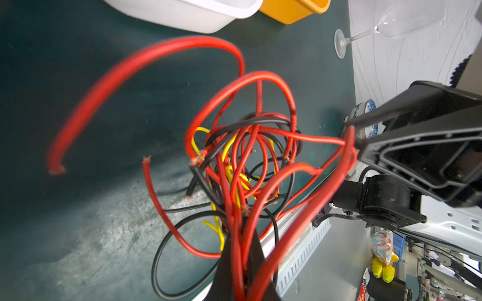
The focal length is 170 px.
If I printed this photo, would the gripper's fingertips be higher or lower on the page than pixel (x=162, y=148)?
Lower
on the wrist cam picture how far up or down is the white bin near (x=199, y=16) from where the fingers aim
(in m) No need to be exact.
Up by 0.12 m
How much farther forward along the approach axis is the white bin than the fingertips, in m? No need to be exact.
0.12 m
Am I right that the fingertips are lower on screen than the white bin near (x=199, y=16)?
Yes
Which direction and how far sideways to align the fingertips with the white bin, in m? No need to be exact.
Left by 0.03 m
